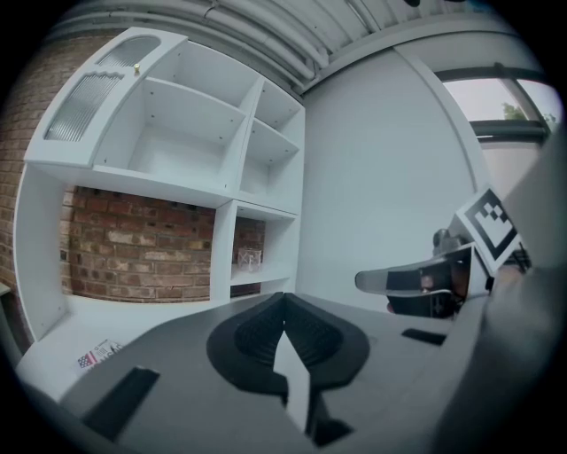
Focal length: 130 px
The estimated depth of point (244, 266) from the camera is 19 in.
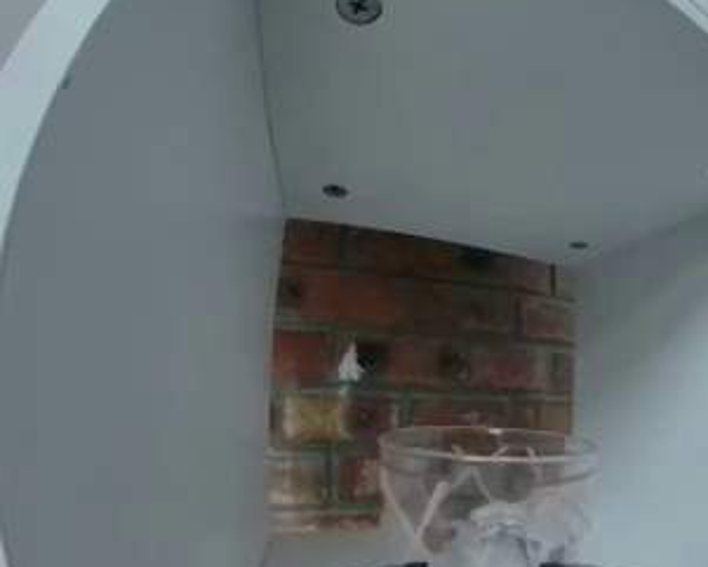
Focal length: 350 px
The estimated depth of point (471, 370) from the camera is 14 in.
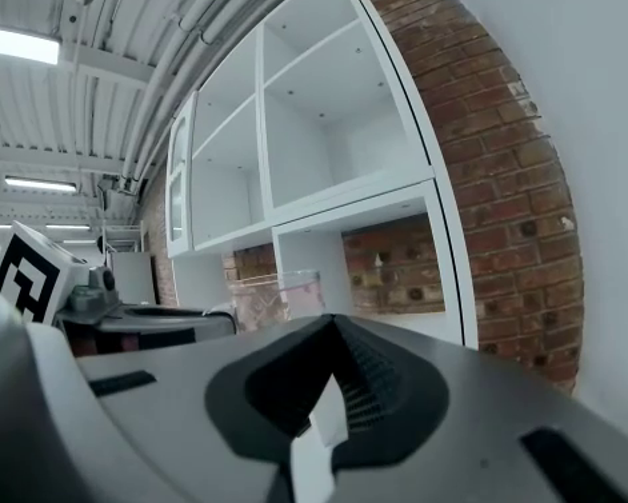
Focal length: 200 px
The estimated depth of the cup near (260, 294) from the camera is 6 in.
